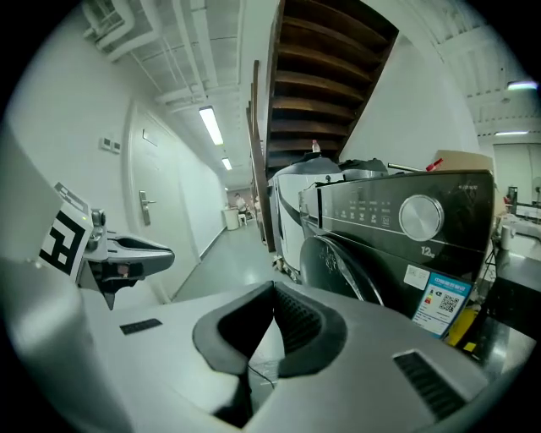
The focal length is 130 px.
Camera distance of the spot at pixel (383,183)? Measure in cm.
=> 18.7 centimeters
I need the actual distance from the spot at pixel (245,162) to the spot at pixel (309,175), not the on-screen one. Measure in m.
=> 4.622 meters
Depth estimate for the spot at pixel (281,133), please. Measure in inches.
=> 59.5 inches
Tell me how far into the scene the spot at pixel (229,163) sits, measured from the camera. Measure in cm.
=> 448.2 centimeters
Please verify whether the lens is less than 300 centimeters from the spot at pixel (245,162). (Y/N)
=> N
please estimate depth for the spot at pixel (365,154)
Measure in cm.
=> 152.6 centimeters
